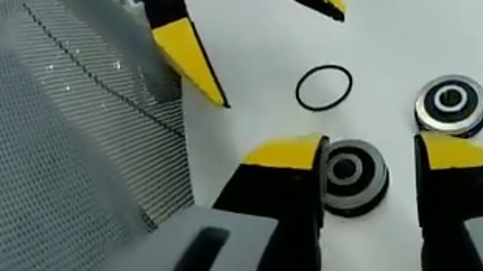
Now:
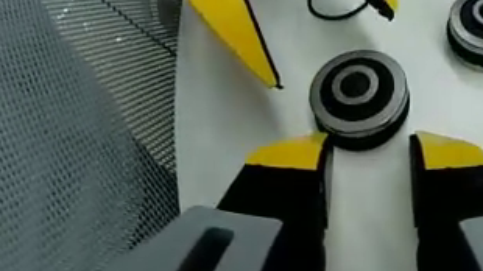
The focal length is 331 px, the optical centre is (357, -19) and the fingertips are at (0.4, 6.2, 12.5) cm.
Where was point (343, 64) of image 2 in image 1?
[333, 152]
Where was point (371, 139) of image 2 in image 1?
[360, 208]
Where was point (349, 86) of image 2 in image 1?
[340, 170]
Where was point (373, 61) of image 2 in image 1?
[356, 149]
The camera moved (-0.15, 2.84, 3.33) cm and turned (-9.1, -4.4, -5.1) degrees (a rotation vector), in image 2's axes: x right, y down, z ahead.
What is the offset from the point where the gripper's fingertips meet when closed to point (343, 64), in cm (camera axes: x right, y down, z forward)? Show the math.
Same point in image 1: (333, 152)
Lens distortion: too large to triangulate
Depth ≈ 14.4 cm
Right of the camera = (x − centre x) × depth / focal length = (343 − 357) × 14.4 / 331 = -0.6 cm
Down from the camera = (y − centre y) × depth / focal length = (64 − (-19)) × 14.4 / 331 = 3.6 cm
From the fingertips = (right, down, depth) − fingertips = (-0.6, 3.6, 14.4) − (0.4, 6.2, 12.5) = (-1.0, -2.6, 1.9) cm
Between the fingers? no
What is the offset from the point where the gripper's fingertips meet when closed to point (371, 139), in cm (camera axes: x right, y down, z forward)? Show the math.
Same point in image 1: (360, 208)
Lens distortion: too large to triangulate
Depth ≈ 12.2 cm
Right of the camera ≈ 0.5 cm
Down from the camera ≈ 6.3 cm
From the fingertips = (right, down, depth) − fingertips = (0.5, 6.3, 12.2) − (0.4, 6.2, 12.5) = (0.1, 0.1, -0.3) cm
Between the fingers? yes
